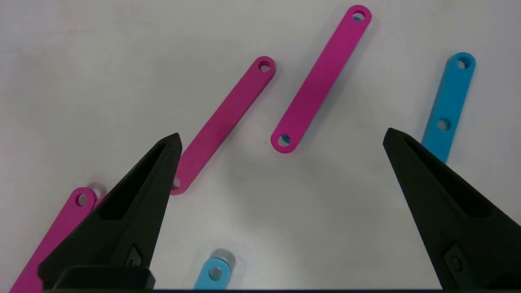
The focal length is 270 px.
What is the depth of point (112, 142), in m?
0.209
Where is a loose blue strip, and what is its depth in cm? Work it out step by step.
Location: (447, 107)
Edge pixels: (434, 101), (462, 109)
Apparent span = sqrt((462 - 434)**2 + (109 - 101)**2) = 29 px
True span ~ 2.0 cm
Depth = focal length * true span / apparent span = 270 * 2.0 / 29 = 18.6 cm
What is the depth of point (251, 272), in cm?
18.8
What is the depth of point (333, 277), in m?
0.185
